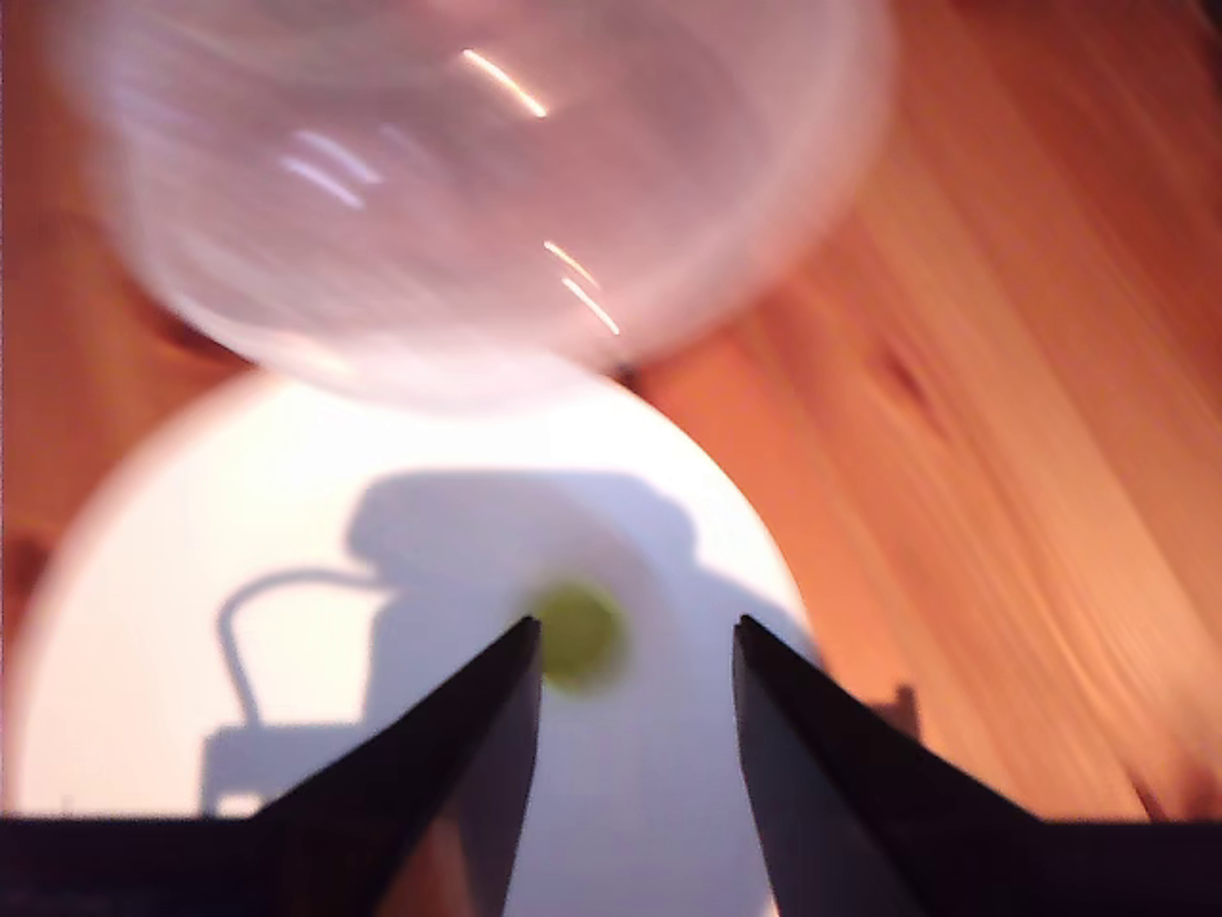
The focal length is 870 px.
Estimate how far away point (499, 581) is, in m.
0.249
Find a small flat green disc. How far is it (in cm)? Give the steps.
Position in the image: (577, 637)
Edge pixels: (570, 581), (592, 688)
Size in the image = √((592 - 570)² + (688 - 581)²) = 109 px
Physical size ≈ 3.0 cm
Distance = focal length × physical size / size in the image = 870 × 3.0 / 109 = 23.9 cm
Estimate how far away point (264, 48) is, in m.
0.315
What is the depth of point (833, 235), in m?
0.308
